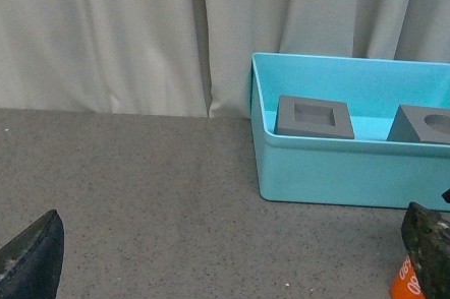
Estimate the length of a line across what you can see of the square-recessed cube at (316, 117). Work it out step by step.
Physical size ≈ 9.2 cm
Endpoints: (277, 114), (350, 120)
Size in pixels = √((350 − 277)² + (120 − 114)²) = 73 px
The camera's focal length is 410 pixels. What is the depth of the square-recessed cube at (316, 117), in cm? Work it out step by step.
Depth = focal length × physical size ÷ size in pixels = 410 × 9.2 ÷ 73 = 51.7 cm
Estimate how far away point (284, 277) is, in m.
0.411
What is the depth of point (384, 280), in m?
0.411
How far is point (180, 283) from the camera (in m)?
0.402
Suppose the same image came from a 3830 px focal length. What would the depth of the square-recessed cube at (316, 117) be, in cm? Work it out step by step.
Depth = focal length × physical size ÷ size in pixels = 3830 × 9.2 ÷ 73 = 482.7 cm
